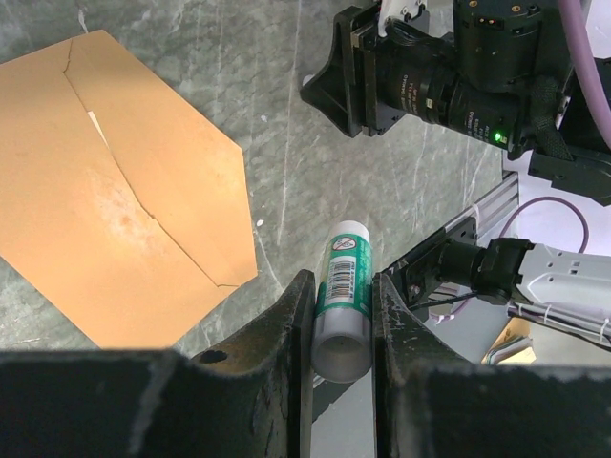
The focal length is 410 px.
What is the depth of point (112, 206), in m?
0.287
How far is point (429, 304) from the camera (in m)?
0.599
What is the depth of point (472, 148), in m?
0.664
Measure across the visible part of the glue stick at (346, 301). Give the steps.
True size ~ 1.4 cm
Opposite edges: (317, 301), (370, 301)
Apparent size = 370 - 317 = 53 px
